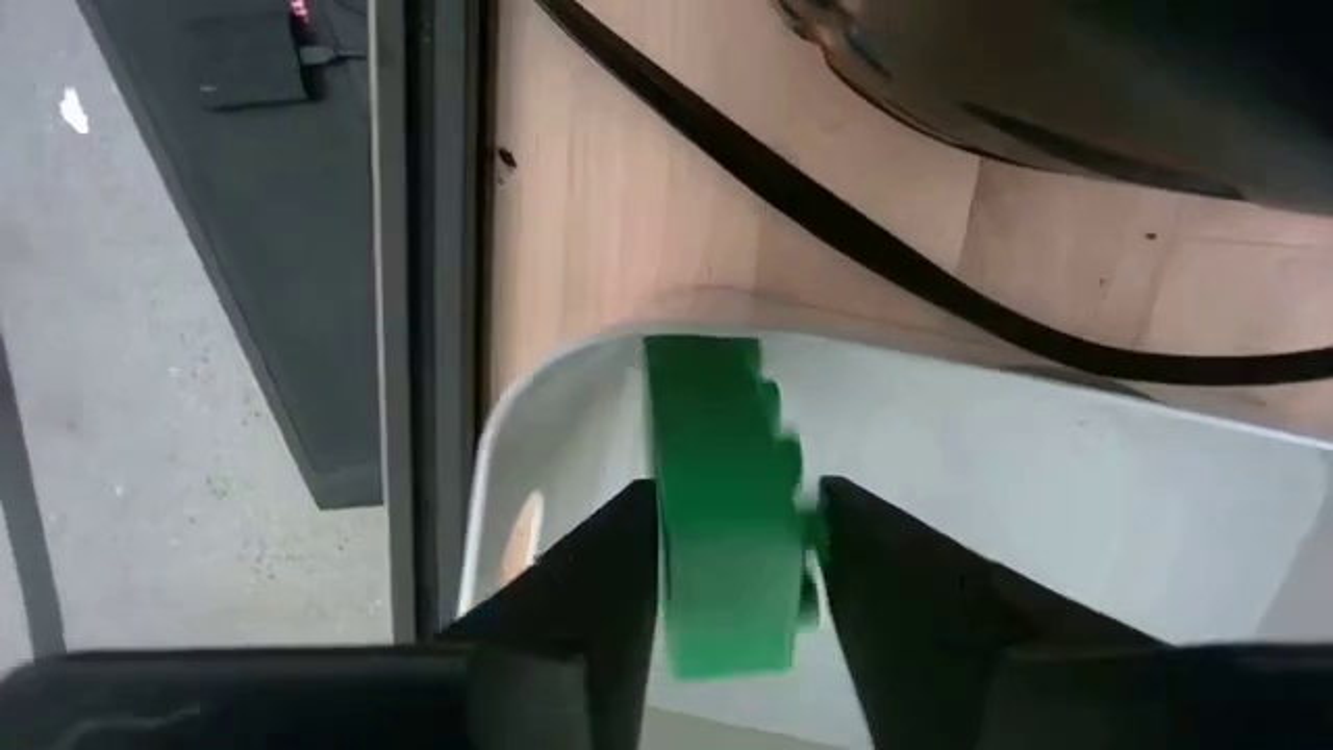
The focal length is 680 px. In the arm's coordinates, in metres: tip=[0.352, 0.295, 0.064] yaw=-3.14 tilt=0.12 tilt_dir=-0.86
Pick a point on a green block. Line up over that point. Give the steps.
Green block: at (725, 511)
Spot straight below the gripper: (734, 500)
Error right in the image ≈ -0.002 m
Error up in the image ≈ 0.008 m
Image right, in the arm's axes = (cos(yaw), sin(yaw)) = (cos(-3.14), sin(-3.14)) = (-1.000, -0.002)
Image up, in the arm's axes = (-sin(yaw), cos(yaw)) = (0.002, -1.000)
Move = error right × image right + error up × image up = -0.002 × (-1.000, -0.002) + 0.008 × (0.002, -1.000) = (0.002, -0.008) m
Target = tip + move = (0.352, 0.295) + (0.002, -0.008) = (0.354, 0.287) m
Length of the move = √(0.002² + (-0.008)²) = 0.008 m
Lined up already (within 0.02 m)? 0.008 < 0.02, so yes
